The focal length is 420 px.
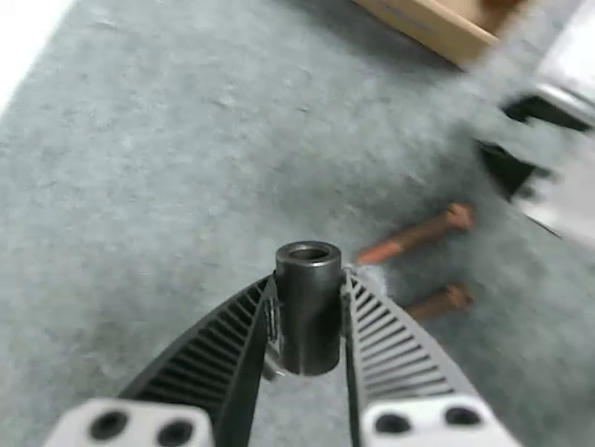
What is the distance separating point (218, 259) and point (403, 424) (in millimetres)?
238

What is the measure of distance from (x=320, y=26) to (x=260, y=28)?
0.043 m

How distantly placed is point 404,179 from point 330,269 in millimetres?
159

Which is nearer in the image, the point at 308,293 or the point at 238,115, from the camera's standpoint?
the point at 308,293

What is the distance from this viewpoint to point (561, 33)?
0.244 metres

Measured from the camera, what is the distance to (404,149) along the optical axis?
0.266 metres

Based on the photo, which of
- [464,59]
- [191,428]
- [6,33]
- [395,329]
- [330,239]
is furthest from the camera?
[6,33]

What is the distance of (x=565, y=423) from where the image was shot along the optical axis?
0.244m

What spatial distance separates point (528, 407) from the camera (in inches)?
9.81

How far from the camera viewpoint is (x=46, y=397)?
34.1cm

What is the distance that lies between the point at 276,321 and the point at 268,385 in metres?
0.180

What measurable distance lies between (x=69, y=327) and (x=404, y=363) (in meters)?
0.323

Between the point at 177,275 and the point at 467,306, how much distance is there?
0.200m

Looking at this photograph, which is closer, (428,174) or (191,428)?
(191,428)

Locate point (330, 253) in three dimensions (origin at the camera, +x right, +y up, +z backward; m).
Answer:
(0.010, -0.010, -0.131)

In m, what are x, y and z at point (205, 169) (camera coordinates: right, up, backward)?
(-0.067, 0.039, -0.303)

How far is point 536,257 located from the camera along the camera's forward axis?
0.247 meters

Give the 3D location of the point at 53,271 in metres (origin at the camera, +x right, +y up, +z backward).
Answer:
(-0.197, -0.039, -0.339)

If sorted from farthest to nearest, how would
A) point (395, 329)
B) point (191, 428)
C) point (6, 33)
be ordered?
point (6, 33), point (395, 329), point (191, 428)

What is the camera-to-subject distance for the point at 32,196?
34.5 centimetres

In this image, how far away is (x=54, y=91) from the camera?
13.37 inches

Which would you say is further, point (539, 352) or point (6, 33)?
point (6, 33)

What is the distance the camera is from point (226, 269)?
29.8 cm
